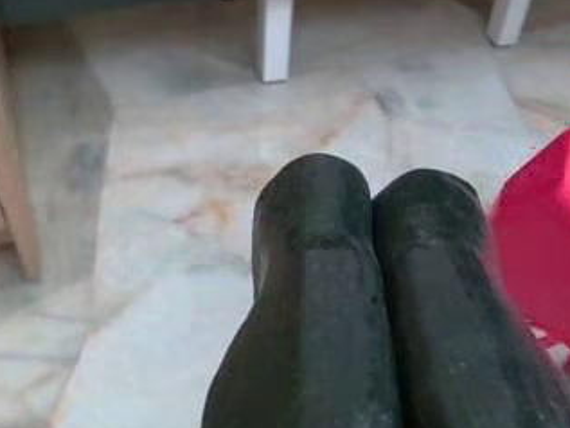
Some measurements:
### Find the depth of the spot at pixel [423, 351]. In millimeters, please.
Approximately 65 mm.

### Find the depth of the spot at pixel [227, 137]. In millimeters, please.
Approximately 1011 mm.

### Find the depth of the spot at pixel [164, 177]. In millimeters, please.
Approximately 953 mm.

